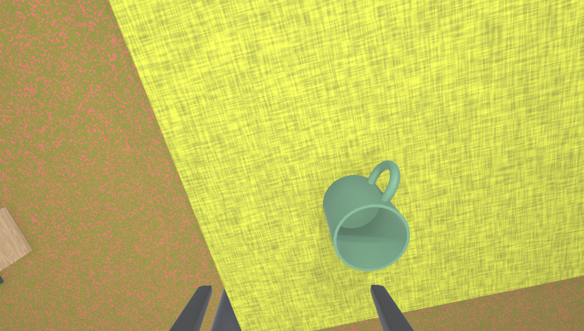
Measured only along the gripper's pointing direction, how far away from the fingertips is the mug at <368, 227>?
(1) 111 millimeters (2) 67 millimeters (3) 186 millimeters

3

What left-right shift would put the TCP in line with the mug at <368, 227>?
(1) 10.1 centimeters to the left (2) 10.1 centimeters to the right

2

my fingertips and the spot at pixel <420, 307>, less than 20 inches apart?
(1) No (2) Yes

2

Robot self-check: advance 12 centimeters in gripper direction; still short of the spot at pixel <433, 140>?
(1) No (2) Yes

2

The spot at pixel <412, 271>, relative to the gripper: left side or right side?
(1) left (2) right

2

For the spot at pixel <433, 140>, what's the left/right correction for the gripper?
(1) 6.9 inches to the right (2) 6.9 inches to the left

1

